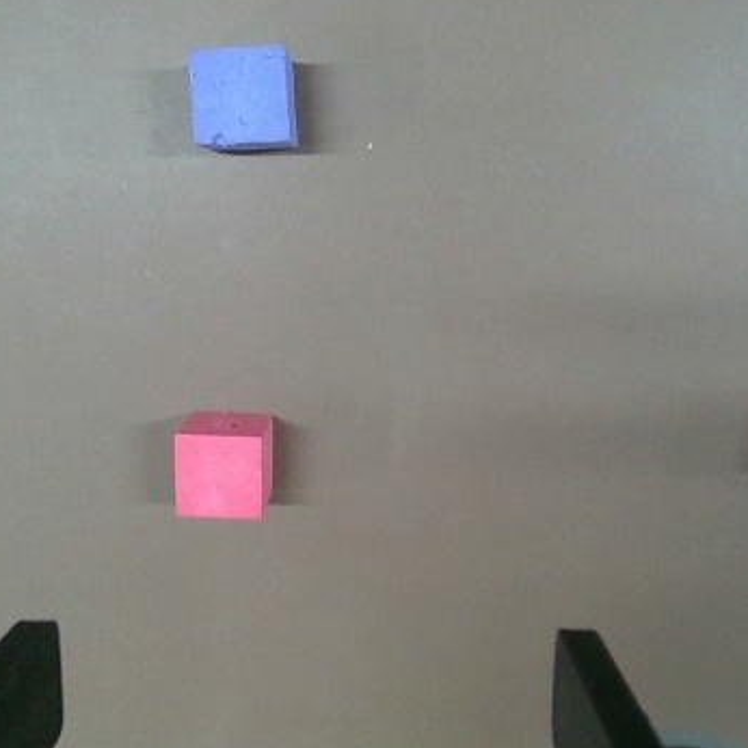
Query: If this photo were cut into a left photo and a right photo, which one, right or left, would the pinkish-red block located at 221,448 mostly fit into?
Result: left
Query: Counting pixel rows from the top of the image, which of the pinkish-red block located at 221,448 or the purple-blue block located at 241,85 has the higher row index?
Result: the pinkish-red block
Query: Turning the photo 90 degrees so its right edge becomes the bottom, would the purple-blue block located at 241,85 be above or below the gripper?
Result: above
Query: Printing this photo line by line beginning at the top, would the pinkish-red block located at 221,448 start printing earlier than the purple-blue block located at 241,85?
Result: no
